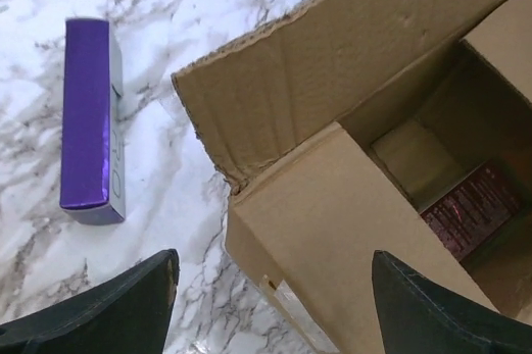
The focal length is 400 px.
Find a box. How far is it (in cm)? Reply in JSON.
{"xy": [91, 138], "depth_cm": 33.7}
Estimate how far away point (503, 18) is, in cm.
25.2
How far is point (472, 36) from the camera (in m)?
0.241
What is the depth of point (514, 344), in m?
0.065
